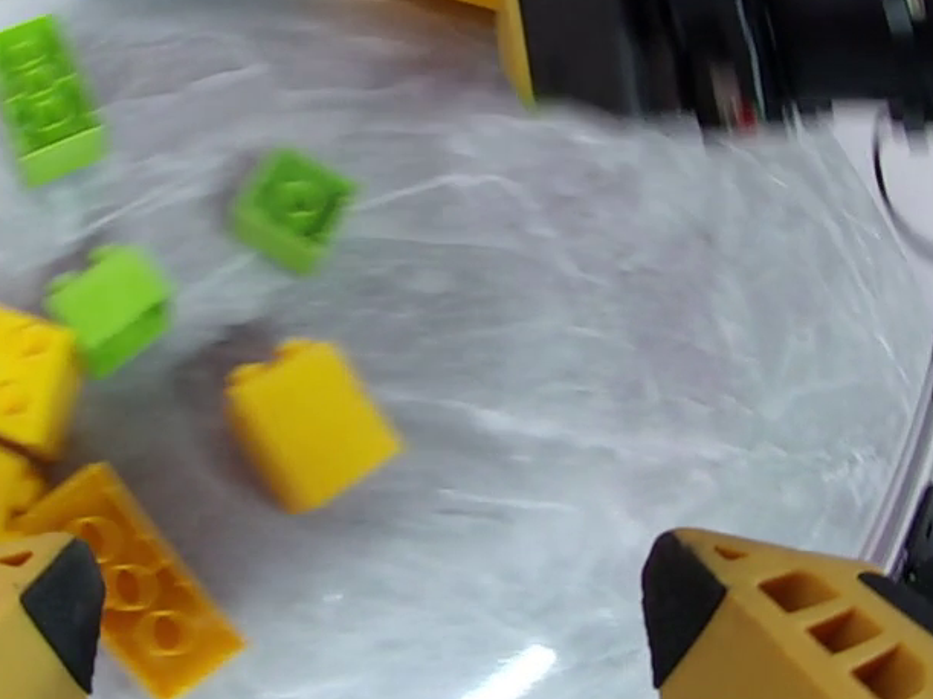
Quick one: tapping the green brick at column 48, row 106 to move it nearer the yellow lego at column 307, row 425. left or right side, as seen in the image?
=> left
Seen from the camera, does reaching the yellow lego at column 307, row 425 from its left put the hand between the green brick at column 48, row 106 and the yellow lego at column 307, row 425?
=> yes
